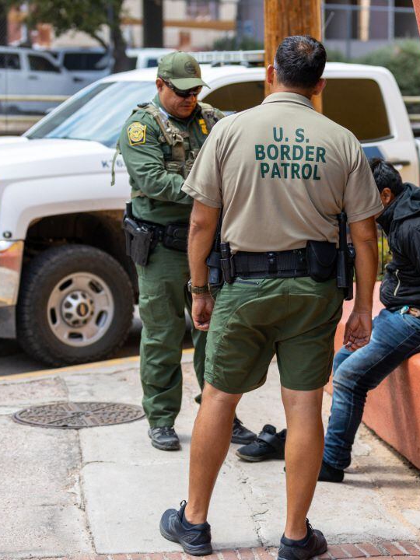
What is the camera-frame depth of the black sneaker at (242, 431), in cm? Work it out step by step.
Edge pixels: (238, 418), (238, 444)
Real size parallel to the image plane ≈ 13.0 cm
Size in the image = 444 − 418 = 26 px
Focal length ≈ 1070 px
Distance from the camera = focal length × real size ÷ size in the image = 1070 × 13.0 ÷ 26 = 535.0 cm
